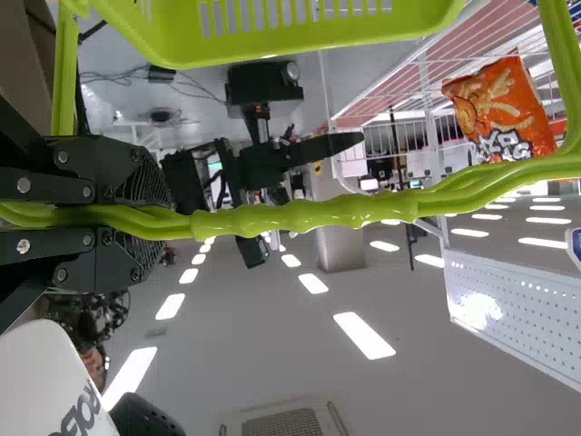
What's the camera-distance offset of the spot at <172, 93> beyond the spot at <120, 44>? (in m) No need to be exact. 0.9 m
In terms of depth, which comes first from the camera: the spot at <198, 191> or the spot at <377, 294>? the spot at <198, 191>
Compute the depth of the spot at <339, 391> in camera coordinates. (in m) No need to be exact. 2.7 m
How far would I have to move to get from the spot at <377, 294> to the spot at <101, 45> in a straight line? (in m) No need to be exact. 3.8 m
Which lies at a shorter distance from the camera: the spot at <344, 260> or the spot at <101, 45>? the spot at <101, 45>
Find the distance between the spot at <172, 93> and the spot at <120, 44>. (in m) No need to be exact. 0.9 m
